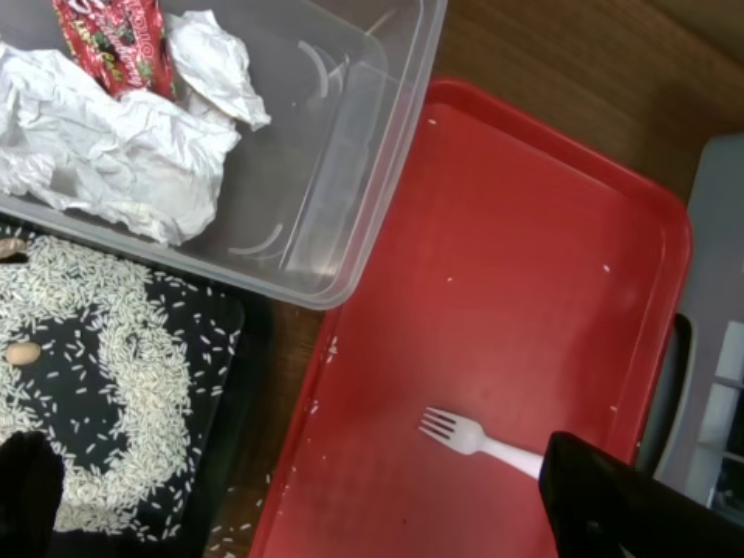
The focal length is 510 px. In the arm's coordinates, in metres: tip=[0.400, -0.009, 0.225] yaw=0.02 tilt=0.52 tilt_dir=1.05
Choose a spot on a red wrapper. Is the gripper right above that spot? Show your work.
Red wrapper: at (112, 28)
Where the gripper would land: (194, 327)
Offset right in the image ≈ -0.049 m
Offset up in the image ≈ 0.166 m
Image right, in the arm's axes = (cos(yaw), sin(yaw)) = (cos(0.02), sin(0.02)) = (1.000, 0.020)
Image up, in the arm's axes = (-sin(yaw), cos(yaw)) = (-0.020, 1.000)
Move = offset right × image right + offset up × image up = -0.049 × (1.000, 0.020) + 0.166 × (-0.020, 1.000) = (-0.052, 0.165) m
New position = tip + move = (0.400, -0.009) + (-0.052, 0.165) = (0.348, 0.156) m
Length of the move = √((-0.052)² + 0.165²) = 0.173 m
Lined up (within 0.02 m)? 0.173 ≥ 0.02, so no
